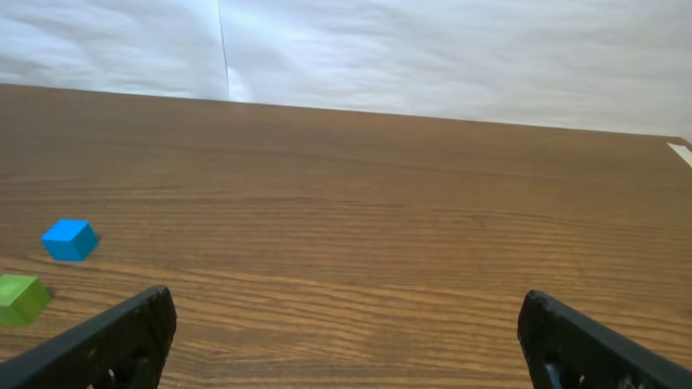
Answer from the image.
How far away from the viewer does the blue cube at 70,238 sit? Measure in cm. A rough figure will do. Use a full sentence. The blue cube at 70,238 appears at a camera distance of 31 cm.
What depth would a depth sensor at the camera report for the spot at 244,24? Measure in cm. A rough figure will do. Use a full sentence. From the lens, the spot at 244,24 is about 55 cm away.
I need to know if the pale wall at 433,54 is closer than 100 cm to the camera. Yes.
Report the depth value at the spot at 488,24. Measure in cm. A rough figure will do. Use a full sentence. The depth of the spot at 488,24 is 53 cm.
What's the distance between the blue cube at 70,238 and the pale wall at 433,54? Measure in cm. A rough figure will do. Use a full sentence. The direct distance between the blue cube at 70,238 and the pale wall at 433,54 works out to 52 cm.
Find the distance between the spot at 329,280 and the camera. Measure in cm. A rough figure will do. Use a full sentence. From where the picture was taken, the spot at 329,280 is about 31 cm away.
Is the gap between the camera and the spot at 523,136 smaller than 30 cm? No.
